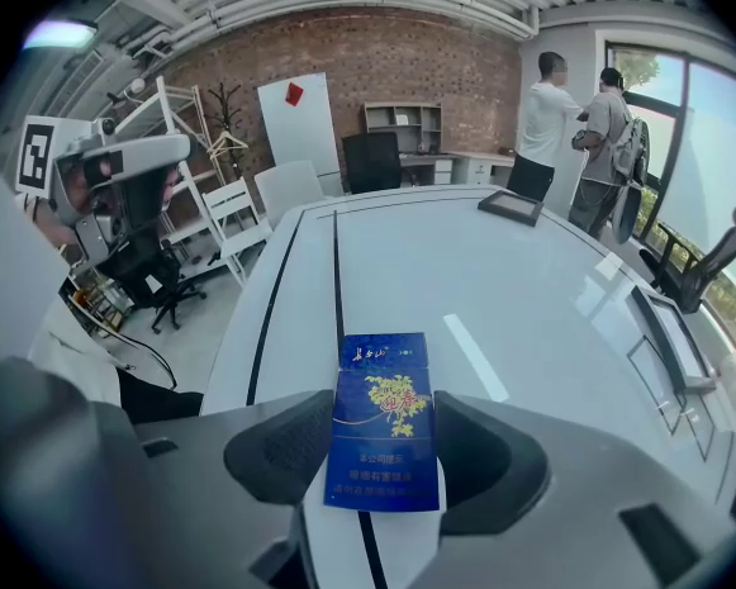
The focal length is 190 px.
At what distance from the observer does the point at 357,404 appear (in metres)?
0.095

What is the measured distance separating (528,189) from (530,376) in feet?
6.047

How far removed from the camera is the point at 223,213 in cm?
137.0

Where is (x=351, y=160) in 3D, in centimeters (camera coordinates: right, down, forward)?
(-15.5, -116.2, 148.8)

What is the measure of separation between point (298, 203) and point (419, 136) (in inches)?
63.22

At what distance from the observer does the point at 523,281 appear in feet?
0.574

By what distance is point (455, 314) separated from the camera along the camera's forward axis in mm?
160

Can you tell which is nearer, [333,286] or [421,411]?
[421,411]

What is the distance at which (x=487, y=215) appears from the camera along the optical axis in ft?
1.001

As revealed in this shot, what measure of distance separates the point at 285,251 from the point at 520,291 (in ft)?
1.038

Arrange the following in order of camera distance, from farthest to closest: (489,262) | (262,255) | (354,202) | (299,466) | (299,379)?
(354,202) > (262,255) > (489,262) > (299,379) > (299,466)

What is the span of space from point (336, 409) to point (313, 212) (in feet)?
1.353

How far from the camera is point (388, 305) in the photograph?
17.8cm

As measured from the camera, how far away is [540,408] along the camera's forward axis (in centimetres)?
9.0

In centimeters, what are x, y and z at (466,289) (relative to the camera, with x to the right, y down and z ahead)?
(9.9, -0.6, 18.0)

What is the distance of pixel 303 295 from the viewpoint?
0.205 meters

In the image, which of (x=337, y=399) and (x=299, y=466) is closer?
(x=299, y=466)

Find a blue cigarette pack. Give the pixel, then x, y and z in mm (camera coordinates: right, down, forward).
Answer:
(384,419), at (8, 65, 89)
